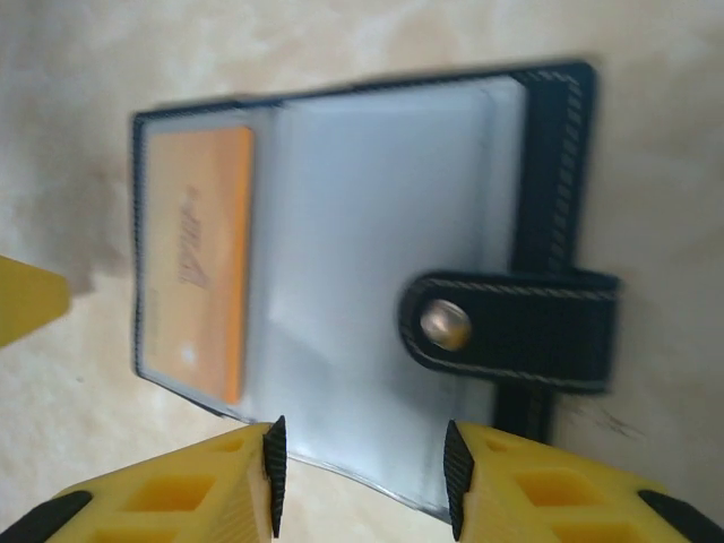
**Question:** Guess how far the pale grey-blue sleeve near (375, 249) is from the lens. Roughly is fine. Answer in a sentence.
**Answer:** The pale grey-blue sleeve near (375, 249) appears at a camera distance of 11cm.

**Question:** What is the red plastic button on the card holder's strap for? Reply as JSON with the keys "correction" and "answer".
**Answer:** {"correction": "The button is shiny metal, not red plastic.", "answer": "It looks like a snap for fastening the strap."}

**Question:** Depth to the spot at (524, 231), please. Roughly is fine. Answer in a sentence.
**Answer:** The depth of the spot at (524, 231) is 9cm.

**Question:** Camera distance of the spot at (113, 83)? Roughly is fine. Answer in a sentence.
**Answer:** The camera sees the spot at (113, 83) at a depth of 19cm.

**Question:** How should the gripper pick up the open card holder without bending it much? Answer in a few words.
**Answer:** Grip it gently by one edge.

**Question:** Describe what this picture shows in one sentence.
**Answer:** A dark card holder with light stitching, clear sleeves and a snap strap lies open on a pale mottled surface, with an orange card in its left side and yellow gripper fingers in front of it.

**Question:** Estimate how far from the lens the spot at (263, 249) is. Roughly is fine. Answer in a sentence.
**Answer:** From where the picture was taken, the spot at (263, 249) is about 13cm away.

